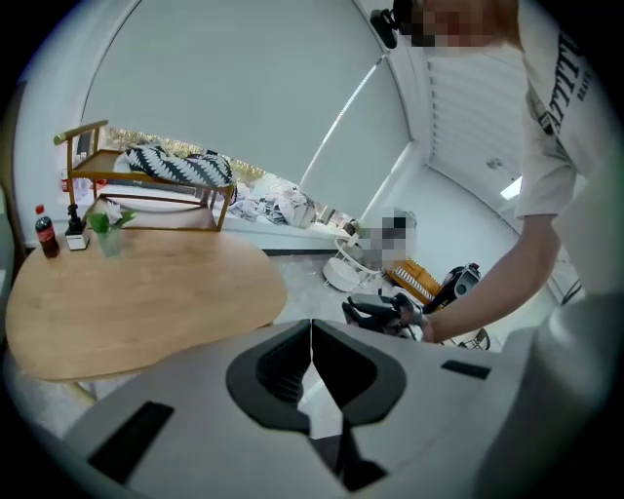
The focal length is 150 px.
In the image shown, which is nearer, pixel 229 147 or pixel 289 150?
pixel 229 147

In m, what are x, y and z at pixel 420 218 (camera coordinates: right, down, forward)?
(2.535, -0.686, 2.920)

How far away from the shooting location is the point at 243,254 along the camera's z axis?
2.053 feet

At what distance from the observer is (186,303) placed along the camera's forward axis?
1.054ft

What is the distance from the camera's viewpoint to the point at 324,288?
1544 mm

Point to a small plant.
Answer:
[109,227]

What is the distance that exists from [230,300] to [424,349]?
48.7 cm

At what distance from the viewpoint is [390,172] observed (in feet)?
7.627

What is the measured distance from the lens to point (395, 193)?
2582mm

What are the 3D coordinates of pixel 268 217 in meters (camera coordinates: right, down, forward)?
(-0.377, -0.273, 1.269)

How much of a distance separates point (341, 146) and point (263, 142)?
0.857 meters

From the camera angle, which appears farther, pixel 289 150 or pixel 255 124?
pixel 289 150

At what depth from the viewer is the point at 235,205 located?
1.004 metres

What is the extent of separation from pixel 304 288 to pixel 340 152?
4.847 ft

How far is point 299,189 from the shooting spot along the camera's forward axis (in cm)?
143.2

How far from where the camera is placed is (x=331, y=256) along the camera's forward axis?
2.354 meters

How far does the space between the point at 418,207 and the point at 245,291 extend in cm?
382.7

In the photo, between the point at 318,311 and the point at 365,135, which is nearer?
the point at 318,311
